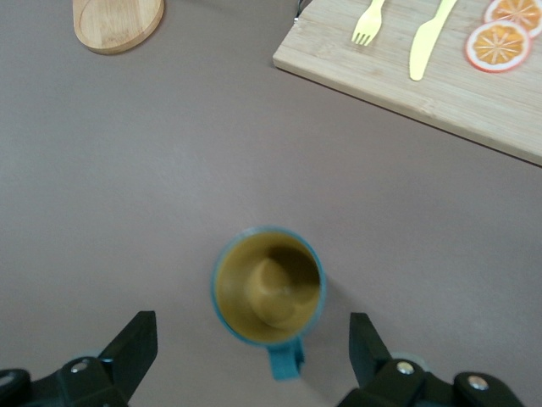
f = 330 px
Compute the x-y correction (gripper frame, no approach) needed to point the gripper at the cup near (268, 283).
0.5 cm to the right / 2.5 cm down

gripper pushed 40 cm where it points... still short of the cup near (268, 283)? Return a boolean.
False

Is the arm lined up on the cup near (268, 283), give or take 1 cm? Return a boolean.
False

